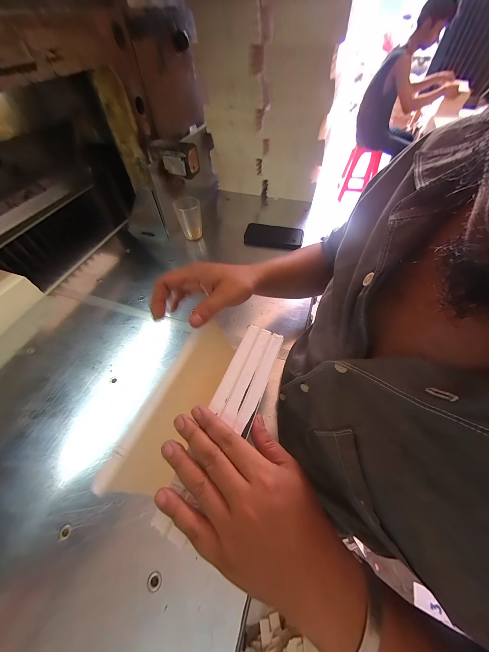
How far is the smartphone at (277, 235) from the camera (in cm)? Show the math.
Edge pixels: (244, 233), (302, 241)
True size parallel to the image plane ≈ 17.1 cm
Apparent size = √((302 − 244)² + (241 − 233)²) = 59 px
Focal length ≈ 220 px
Distance from the camera = focal length × true size ÷ apparent size = 220 × 17.1 ÷ 59 = 63.8 cm
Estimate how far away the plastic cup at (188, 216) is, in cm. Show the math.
Edge pixels: (184, 196), (197, 241)
True size parallel to the image plane ≈ 13.1 cm
Apparent size = √((197 − 184)² + (241 − 196)²) = 47 px
Distance from the camera = focal length × true size ÷ apparent size = 220 × 13.1 ÷ 47 = 61.3 cm
